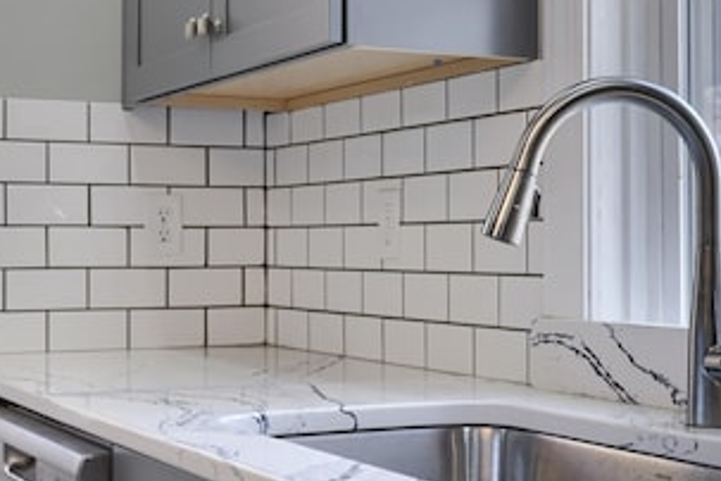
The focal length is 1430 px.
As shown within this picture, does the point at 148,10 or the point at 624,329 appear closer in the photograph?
the point at 624,329

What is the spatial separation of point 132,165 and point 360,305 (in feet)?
2.03

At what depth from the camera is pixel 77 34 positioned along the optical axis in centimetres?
291

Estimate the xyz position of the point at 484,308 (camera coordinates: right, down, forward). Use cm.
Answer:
(20, 11, 225)

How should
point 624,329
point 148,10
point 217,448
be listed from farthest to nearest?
1. point 148,10
2. point 624,329
3. point 217,448

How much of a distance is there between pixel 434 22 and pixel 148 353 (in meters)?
1.09

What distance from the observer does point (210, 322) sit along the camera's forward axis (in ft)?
9.98

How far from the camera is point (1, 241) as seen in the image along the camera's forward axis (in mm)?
2848

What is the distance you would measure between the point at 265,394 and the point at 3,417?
0.48 metres

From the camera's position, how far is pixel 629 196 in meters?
2.04

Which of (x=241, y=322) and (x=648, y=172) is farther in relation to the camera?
(x=241, y=322)

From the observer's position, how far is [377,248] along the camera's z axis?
8.52 feet

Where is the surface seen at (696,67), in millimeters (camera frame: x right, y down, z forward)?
(470, -242, 1977)

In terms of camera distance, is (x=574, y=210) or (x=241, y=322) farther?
(x=241, y=322)

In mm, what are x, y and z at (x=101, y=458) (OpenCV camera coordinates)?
(-328, 276, 1828)

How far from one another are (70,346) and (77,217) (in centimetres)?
26

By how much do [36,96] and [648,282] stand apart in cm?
139

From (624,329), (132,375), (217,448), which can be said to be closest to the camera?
(217,448)

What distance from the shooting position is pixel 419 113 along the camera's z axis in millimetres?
2438

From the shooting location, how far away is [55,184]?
2.89 metres

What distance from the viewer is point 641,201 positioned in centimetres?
204

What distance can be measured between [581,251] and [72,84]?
4.29ft

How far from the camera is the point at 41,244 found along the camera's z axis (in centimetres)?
288
